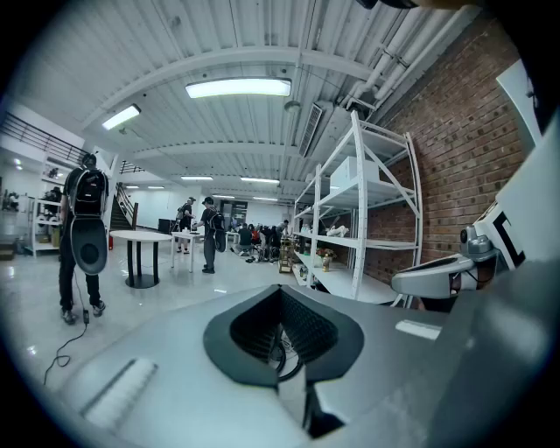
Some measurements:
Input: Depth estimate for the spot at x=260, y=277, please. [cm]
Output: 262.6 centimeters
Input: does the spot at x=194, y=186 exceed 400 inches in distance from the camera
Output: no
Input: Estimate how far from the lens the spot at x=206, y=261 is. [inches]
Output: 97.5 inches
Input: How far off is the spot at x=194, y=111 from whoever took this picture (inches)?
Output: 64.5 inches
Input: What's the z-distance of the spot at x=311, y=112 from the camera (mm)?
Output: 1513 millimeters
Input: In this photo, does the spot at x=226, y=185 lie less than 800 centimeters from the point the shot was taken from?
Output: yes
